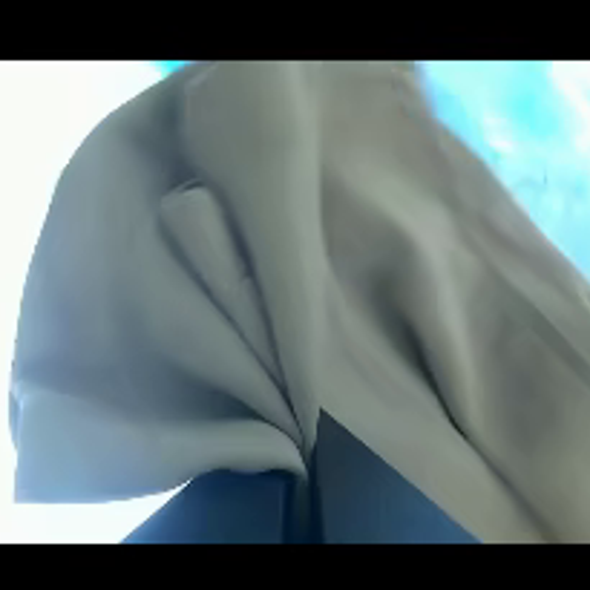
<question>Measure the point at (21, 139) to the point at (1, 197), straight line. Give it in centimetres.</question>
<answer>Estimated: 2.4 centimetres.</answer>
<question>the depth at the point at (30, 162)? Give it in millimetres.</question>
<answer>Approximately 234 millimetres.</answer>
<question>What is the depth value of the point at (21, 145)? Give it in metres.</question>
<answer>It's about 0.234 metres away.</answer>
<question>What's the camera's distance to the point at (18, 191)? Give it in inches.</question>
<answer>Its depth is about 9.1 inches.</answer>
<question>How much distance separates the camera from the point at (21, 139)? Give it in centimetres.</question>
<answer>Around 23.4 centimetres.</answer>
